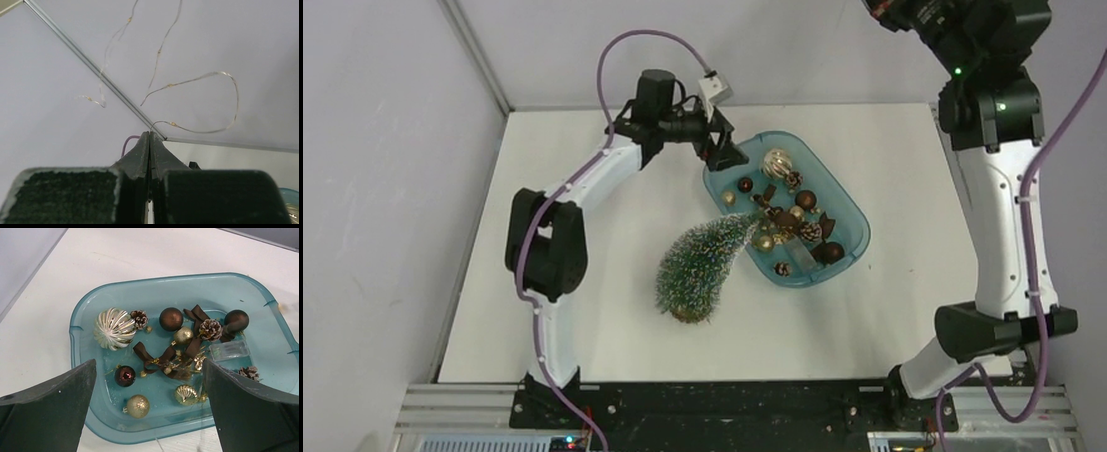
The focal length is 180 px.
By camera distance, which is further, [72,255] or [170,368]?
[72,255]

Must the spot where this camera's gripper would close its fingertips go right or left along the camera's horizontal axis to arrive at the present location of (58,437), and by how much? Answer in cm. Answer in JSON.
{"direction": "left", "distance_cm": 4.4}

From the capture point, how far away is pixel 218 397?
115mm

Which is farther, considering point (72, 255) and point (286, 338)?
point (72, 255)

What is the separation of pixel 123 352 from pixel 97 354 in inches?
1.93

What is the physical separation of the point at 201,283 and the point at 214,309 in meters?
0.09

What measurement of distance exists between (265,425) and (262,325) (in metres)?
0.34

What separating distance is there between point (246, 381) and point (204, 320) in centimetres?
31.4

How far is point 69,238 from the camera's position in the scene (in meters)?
0.47

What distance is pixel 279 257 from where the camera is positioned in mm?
516

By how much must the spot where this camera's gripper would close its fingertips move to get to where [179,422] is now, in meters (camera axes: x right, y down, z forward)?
(0.039, 0.095, 0.095)

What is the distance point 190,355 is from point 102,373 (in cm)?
16.1

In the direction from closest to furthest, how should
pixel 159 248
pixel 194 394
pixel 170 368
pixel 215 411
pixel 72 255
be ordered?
pixel 215 411 < pixel 194 394 < pixel 170 368 < pixel 72 255 < pixel 159 248

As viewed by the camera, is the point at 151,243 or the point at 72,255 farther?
the point at 151,243

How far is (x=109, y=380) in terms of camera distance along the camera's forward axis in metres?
0.33

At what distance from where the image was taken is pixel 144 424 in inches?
11.27

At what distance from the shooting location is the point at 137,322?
1.145ft

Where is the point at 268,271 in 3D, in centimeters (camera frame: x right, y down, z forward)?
(31.7, -18.2, 48.8)

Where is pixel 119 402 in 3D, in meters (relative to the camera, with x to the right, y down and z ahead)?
(-0.056, 0.112, 0.316)

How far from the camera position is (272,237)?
567 mm

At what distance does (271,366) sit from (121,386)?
31.0 cm

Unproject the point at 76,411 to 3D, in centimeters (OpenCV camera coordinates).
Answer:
(-4.5, 4.4, 10.9)

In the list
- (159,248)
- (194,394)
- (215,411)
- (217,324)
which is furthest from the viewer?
(159,248)

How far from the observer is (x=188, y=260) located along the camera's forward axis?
1.557 ft

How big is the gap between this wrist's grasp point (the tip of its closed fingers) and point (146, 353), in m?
0.19

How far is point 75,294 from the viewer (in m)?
0.40

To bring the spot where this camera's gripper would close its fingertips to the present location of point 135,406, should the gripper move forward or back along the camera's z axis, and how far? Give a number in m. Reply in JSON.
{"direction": "forward", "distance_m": 0.136}
